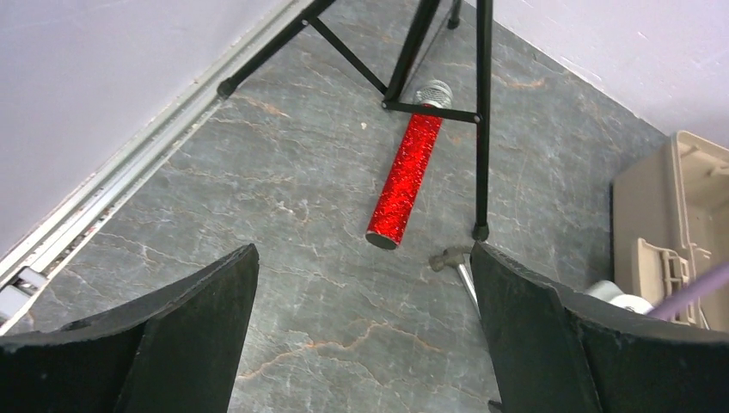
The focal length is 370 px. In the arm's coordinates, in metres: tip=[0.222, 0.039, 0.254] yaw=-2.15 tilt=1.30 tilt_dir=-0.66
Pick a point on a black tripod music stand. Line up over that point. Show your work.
Black tripod music stand: pixel (307, 17)
Going straight down, the gripper lands at: (303, 323)
Gap right in the picture ≈ -0.027 m
Gap up in the picture ≈ 0.266 m
Picture right, in the arm's axes = (cos(yaw), sin(yaw)) = (cos(-2.15), sin(-2.15)) = (-0.547, -0.837)
Picture up, in the arm's axes = (-sin(yaw), cos(yaw)) = (0.837, -0.547)
Move = gap right · picture right + gap up · picture up = -0.027 · (-0.547, -0.837) + 0.266 · (0.837, -0.547) = (0.237, -0.123) m
New position = tip + move = (0.222, 0.039) + (0.237, -0.123) = (0.459, -0.084) m
Length of the move = √(0.237² + (-0.123)²) = 0.267 m
Already lined up (within 0.02 m)? 0.267 ≥ 0.02, so no
